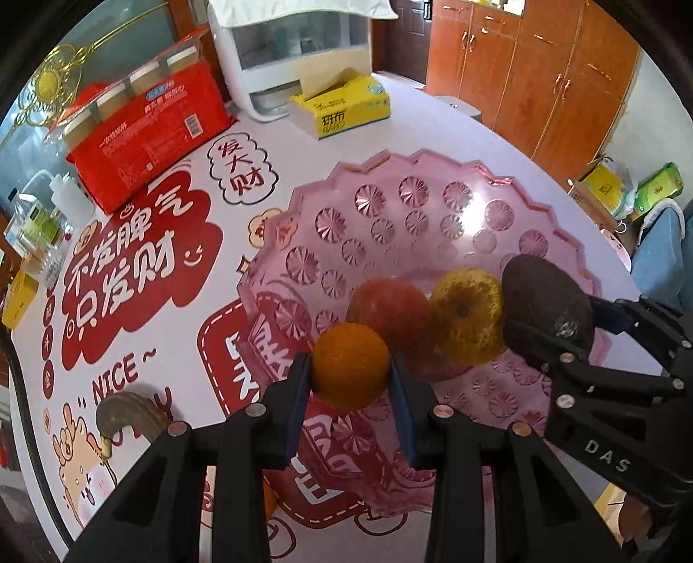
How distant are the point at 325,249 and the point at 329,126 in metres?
0.236

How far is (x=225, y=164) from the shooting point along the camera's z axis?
0.335m

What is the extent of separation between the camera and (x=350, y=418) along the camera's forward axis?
0.481ft

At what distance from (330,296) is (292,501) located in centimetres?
16.7

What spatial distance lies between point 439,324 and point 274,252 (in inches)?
4.85

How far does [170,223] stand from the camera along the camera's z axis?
11.42 inches

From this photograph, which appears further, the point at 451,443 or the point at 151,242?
the point at 151,242

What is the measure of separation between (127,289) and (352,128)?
1.280 feet

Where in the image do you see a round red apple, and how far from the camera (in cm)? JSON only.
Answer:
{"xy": [390, 310], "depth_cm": 15.6}

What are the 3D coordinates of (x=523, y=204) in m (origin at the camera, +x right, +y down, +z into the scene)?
(0.165, -0.083, 0.196)

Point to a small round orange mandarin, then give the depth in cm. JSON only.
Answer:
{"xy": [350, 367], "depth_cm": 10.4}

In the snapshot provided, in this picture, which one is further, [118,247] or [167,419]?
[118,247]

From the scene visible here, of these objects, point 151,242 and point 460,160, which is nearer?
point 151,242

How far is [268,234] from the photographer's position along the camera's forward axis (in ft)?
0.589

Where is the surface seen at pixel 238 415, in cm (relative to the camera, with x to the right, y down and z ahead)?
(-3.4, 3.9, 7.4)

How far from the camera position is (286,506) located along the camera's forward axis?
15.4 centimetres

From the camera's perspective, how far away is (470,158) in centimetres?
31.6

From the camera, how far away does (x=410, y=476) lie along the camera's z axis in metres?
0.116

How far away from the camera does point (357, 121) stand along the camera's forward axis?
342 millimetres

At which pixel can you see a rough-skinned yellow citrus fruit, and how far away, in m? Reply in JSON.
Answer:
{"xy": [470, 315], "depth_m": 0.160}
